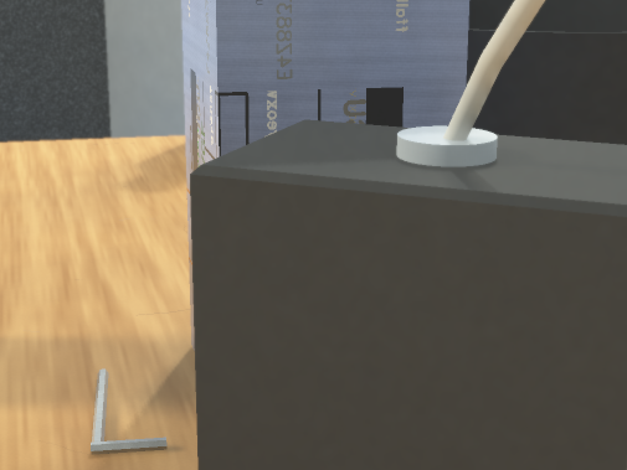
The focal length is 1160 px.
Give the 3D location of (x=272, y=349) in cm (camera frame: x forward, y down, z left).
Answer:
(26.5, 2.6, 0.9)

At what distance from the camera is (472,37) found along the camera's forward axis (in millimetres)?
407

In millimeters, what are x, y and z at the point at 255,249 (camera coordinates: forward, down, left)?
(261, 3, 13)

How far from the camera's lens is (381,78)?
34.5cm

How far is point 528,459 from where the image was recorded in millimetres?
249

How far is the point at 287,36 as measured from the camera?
0.33m

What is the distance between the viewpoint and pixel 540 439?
0.25 metres

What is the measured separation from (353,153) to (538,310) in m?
0.06

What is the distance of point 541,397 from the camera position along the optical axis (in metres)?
0.24

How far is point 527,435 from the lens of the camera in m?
0.25

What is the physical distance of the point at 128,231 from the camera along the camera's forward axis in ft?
1.89

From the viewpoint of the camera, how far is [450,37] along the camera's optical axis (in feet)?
1.14

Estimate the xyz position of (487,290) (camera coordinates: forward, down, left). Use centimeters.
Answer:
(24.3, 1.2, -3.7)
